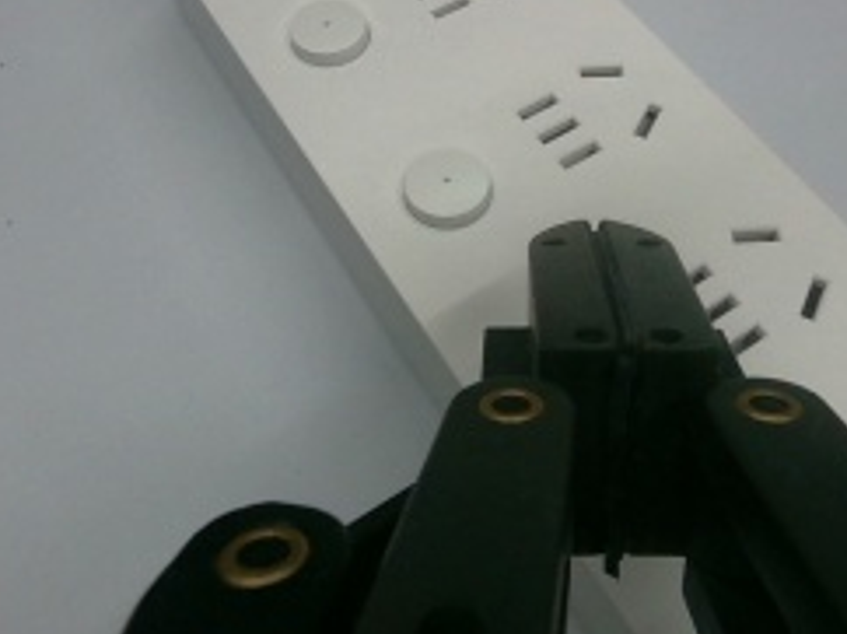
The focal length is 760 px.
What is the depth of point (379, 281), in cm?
12.6
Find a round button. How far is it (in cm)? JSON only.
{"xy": [449, 180], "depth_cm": 12.4}
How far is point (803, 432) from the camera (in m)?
0.072
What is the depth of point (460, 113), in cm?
13.2
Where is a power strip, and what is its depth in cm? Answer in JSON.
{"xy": [470, 99], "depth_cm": 13.4}
